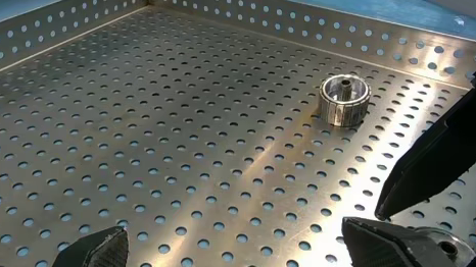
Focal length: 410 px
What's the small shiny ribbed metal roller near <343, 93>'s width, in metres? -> It measures about 0.034m.
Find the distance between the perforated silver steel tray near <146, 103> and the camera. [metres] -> It's about 0.336m away.
